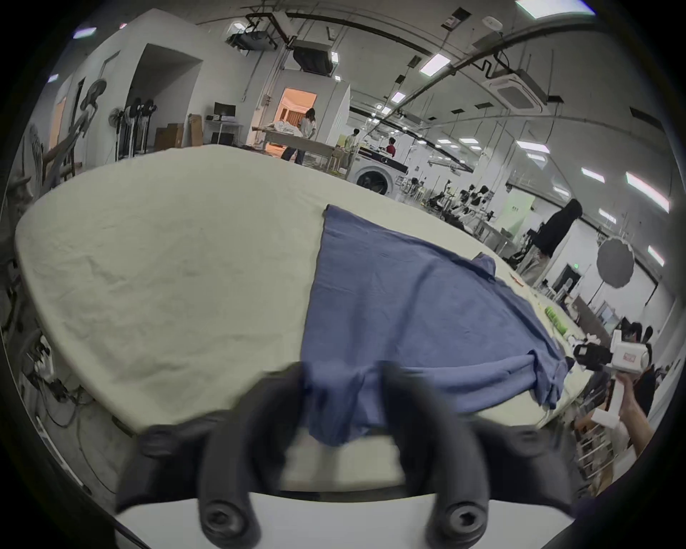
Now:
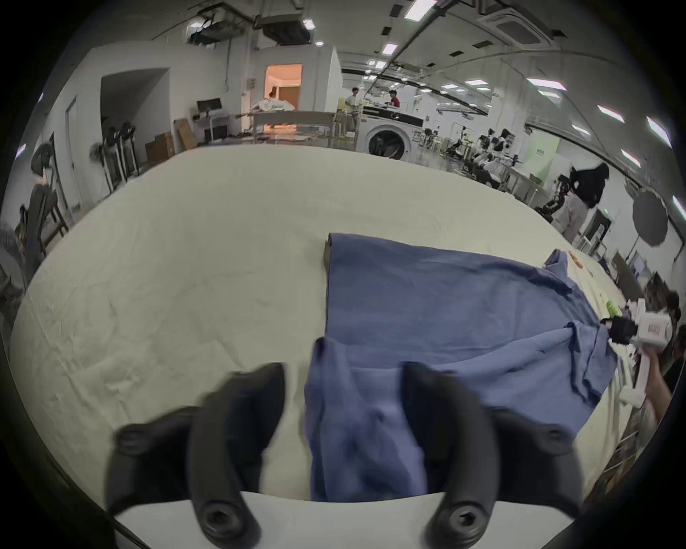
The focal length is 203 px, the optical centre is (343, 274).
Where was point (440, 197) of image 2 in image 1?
[399, 216]
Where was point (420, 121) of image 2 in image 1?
[405, 168]
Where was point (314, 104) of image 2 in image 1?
[317, 135]
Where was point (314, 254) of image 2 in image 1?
[318, 212]
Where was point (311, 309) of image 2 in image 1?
[316, 226]
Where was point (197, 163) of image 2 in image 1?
[229, 155]
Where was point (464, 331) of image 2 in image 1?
[393, 255]
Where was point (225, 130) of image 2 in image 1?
[231, 139]
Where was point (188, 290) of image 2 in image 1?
[250, 205]
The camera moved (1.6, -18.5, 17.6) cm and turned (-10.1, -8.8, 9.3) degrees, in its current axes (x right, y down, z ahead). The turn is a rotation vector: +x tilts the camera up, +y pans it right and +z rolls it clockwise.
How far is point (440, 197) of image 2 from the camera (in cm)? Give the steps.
Same point in image 1: (399, 216)
Lens distortion: too large to triangulate
Depth by eye ≈ 47.8 cm
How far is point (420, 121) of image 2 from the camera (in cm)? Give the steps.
Same point in image 1: (405, 168)
Lens distortion: too large to triangulate
Depth by eye ≈ 143.5 cm
